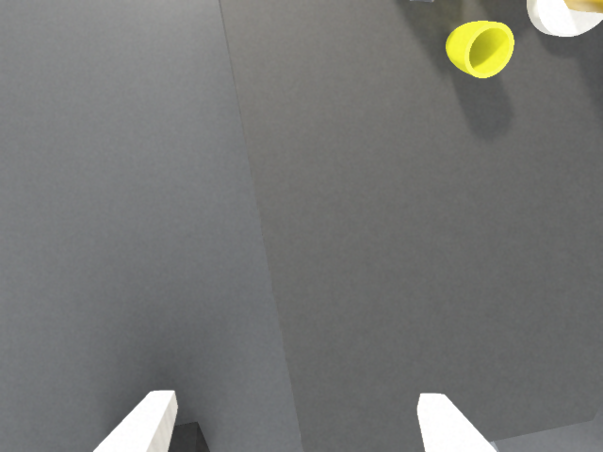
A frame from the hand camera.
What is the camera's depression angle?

58 deg

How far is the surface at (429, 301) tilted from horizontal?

0 deg

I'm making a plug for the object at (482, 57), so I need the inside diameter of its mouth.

3.8 cm

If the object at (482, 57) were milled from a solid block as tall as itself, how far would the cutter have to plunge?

5.3 cm

